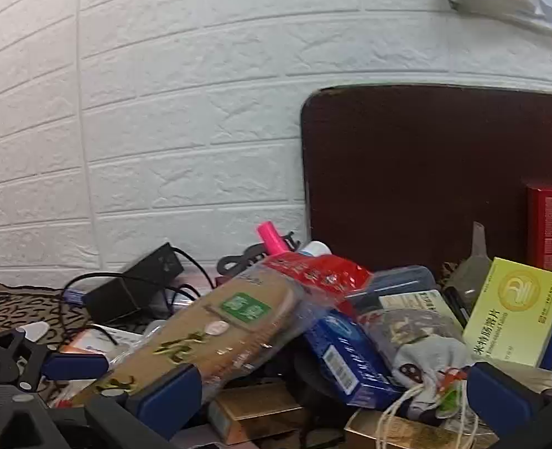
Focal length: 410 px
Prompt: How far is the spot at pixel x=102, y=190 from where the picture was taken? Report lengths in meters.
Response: 0.464 m.

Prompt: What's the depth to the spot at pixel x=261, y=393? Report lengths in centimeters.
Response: 23.7 cm.

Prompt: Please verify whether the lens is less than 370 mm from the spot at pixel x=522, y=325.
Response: Yep.

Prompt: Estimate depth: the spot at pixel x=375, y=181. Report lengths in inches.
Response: 14.9 in.

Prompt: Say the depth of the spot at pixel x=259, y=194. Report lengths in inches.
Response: 16.6 in.

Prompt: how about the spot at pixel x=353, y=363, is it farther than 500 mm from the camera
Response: Nope.

